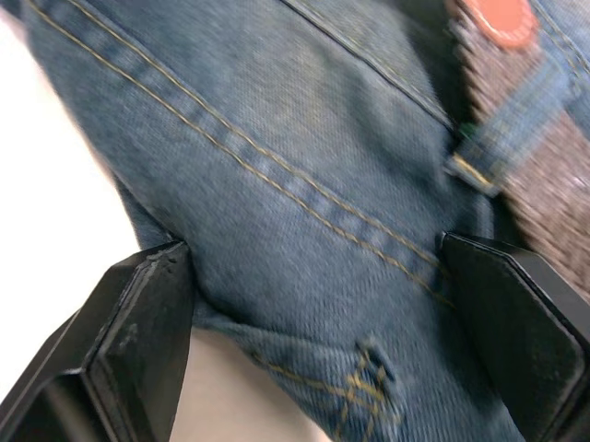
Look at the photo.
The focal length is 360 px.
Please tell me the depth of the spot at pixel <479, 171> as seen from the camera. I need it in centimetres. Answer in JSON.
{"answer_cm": 9.4}

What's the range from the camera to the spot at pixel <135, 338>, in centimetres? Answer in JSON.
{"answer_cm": 6.2}

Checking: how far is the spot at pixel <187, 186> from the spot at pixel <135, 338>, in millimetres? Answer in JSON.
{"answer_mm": 39}

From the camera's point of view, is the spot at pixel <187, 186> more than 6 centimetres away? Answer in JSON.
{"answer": true}

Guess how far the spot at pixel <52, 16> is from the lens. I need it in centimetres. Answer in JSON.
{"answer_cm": 9.3}

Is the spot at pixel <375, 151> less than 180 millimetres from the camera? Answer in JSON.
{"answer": true}

